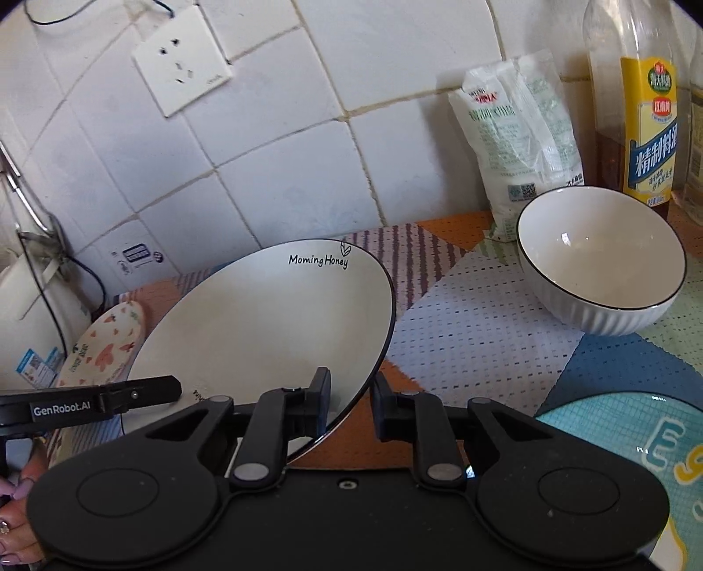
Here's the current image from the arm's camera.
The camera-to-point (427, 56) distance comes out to 20.4 cm.
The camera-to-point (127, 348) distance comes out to 36.0 cm.
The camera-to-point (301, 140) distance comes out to 27.8 cm.
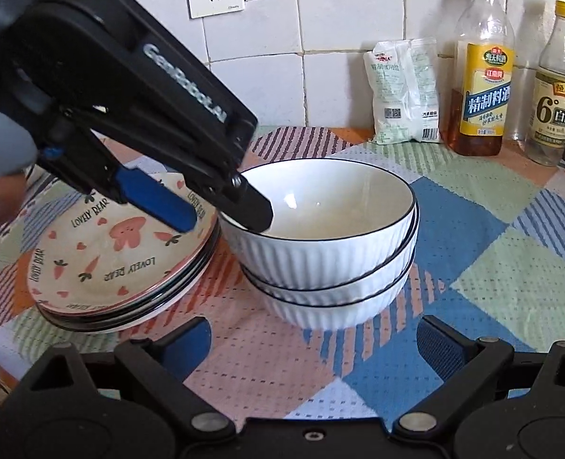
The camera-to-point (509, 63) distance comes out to 35.1 cm.
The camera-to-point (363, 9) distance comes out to 41.6 cm.
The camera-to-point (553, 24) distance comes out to 33.6 cm.
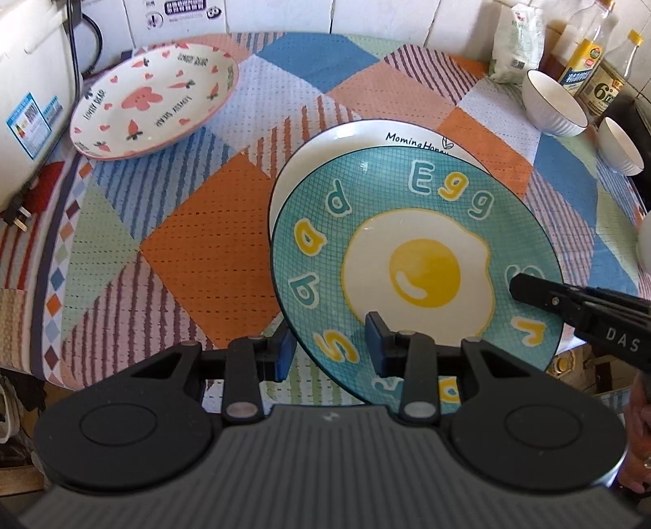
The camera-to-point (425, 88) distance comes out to 33.3 cm.
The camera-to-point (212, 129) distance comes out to 26.9 cm.
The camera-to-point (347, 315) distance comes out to 16.5 cm.
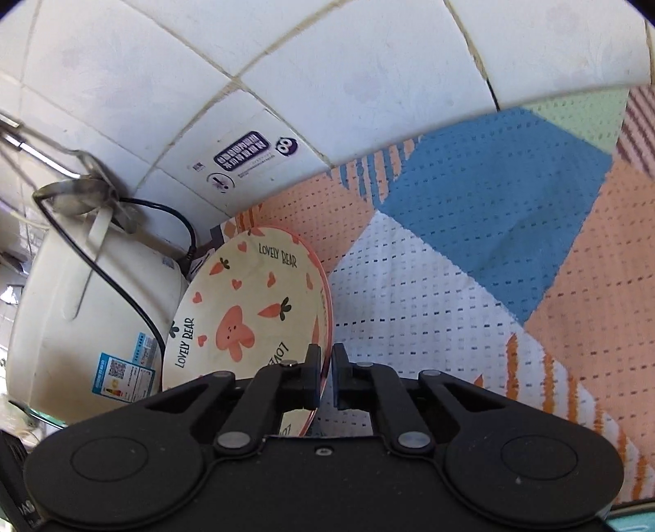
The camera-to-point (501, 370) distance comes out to 12.0 cm.
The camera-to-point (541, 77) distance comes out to 12.9 cm.
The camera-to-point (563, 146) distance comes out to 12.7 cm.
